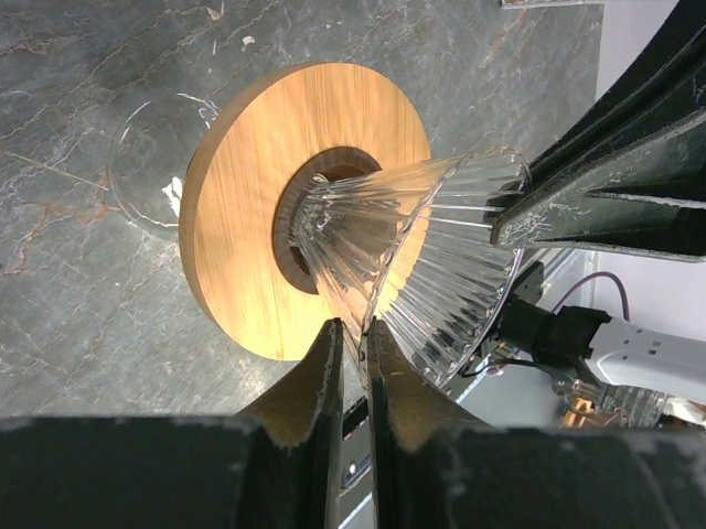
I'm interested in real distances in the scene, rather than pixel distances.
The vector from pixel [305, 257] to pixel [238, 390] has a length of 9 inches.
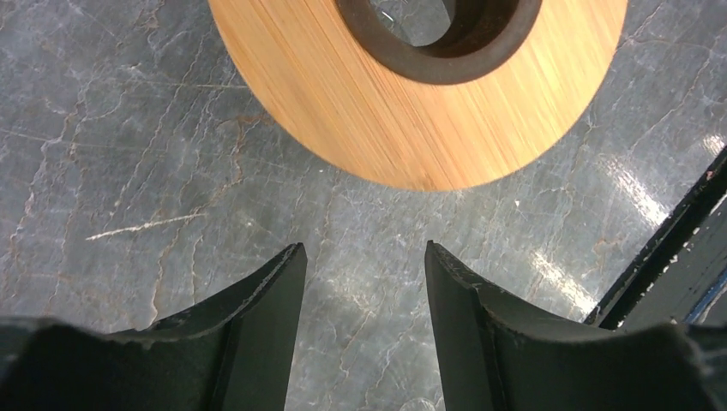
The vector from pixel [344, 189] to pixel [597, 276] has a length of 9 inches.
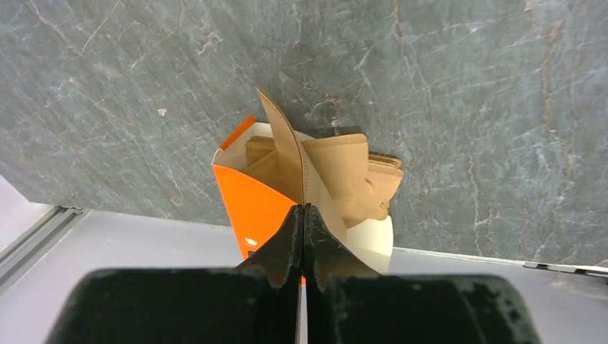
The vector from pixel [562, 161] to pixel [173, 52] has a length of 11 inches.
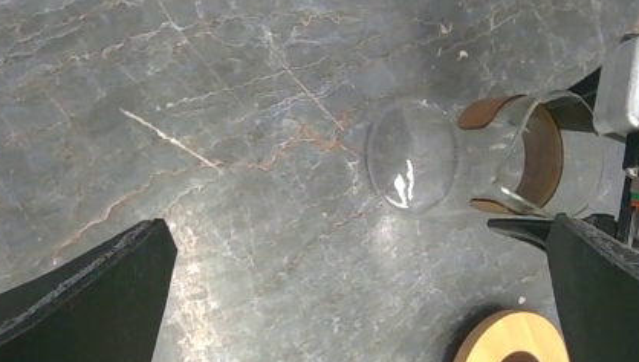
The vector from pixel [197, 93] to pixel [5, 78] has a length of 4 inches.
